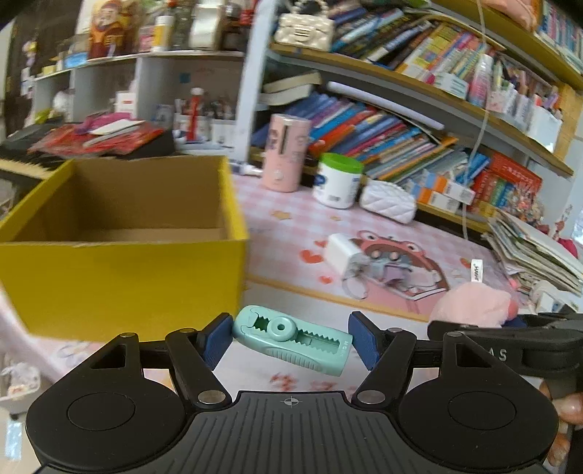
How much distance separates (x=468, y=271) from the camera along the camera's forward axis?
0.491 meters

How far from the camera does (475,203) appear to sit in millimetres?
676

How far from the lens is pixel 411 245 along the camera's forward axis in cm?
52.2

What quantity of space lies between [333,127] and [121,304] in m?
0.646

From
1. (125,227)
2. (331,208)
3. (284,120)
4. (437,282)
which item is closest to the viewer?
(125,227)

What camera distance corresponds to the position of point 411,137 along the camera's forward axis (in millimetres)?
626

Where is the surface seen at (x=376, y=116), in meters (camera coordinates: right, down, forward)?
(0.217, -0.350, 0.624)

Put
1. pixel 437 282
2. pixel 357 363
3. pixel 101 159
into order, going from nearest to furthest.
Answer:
pixel 357 363, pixel 101 159, pixel 437 282

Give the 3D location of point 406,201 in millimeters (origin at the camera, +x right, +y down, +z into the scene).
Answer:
(258, -113, 571)

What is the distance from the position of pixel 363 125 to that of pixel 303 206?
0.300 m

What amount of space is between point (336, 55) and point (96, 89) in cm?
102.3

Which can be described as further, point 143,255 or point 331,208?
point 331,208

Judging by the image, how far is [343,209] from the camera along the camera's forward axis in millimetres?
589

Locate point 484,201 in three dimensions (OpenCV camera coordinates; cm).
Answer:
(61.2, -15.9, 70.1)

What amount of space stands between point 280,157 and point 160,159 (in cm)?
28.5

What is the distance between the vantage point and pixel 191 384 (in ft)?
0.210

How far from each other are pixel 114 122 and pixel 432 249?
0.948 m

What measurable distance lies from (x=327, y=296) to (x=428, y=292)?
182mm

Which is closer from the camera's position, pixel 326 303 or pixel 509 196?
pixel 326 303

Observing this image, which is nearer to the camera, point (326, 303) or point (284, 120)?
point (326, 303)

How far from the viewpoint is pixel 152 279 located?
0.186 m

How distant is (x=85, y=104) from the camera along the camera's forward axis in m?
0.772

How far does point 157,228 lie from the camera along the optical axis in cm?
38.6
